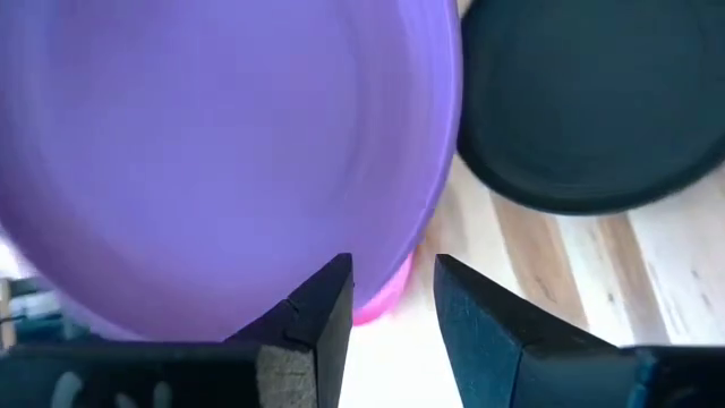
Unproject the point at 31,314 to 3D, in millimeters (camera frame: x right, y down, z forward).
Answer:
(-2117, 679, 2301)

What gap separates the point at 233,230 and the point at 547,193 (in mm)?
215

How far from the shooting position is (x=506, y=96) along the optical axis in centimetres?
28.8

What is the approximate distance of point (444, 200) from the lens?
0.336m

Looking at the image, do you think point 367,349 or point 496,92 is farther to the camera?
point 367,349

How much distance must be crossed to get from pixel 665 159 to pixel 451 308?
0.720 ft

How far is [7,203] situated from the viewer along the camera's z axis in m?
0.155

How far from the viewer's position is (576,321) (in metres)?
0.274

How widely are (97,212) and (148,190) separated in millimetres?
25

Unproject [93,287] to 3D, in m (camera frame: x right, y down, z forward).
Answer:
(-0.121, 0.036, 0.161)

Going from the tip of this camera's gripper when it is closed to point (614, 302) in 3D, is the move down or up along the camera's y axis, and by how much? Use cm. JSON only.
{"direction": "down", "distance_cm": 4.8}

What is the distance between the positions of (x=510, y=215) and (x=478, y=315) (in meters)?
0.245

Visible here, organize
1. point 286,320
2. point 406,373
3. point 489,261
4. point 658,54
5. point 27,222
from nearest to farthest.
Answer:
point 286,320
point 27,222
point 658,54
point 489,261
point 406,373

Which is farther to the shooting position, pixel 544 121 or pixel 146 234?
pixel 544 121

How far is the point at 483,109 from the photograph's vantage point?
0.298 metres

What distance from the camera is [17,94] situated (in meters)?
0.156

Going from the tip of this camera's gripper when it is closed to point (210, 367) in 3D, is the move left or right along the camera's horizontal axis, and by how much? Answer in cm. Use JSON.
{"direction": "left", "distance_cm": 2.5}

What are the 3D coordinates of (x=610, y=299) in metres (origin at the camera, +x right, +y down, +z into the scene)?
(0.175, 0.066, 0.260)

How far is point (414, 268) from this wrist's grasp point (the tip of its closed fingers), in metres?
0.256

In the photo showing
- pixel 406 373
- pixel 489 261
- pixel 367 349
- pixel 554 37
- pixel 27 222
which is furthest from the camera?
pixel 367 349

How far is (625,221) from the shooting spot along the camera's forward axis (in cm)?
25.1

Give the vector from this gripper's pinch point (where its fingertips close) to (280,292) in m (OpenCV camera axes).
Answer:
(-0.049, 0.020, 0.057)

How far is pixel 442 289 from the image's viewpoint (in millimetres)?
98

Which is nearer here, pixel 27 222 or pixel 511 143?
pixel 27 222

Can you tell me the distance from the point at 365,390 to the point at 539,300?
223mm

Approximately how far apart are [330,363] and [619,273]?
26.3cm

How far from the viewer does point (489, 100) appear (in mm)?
295
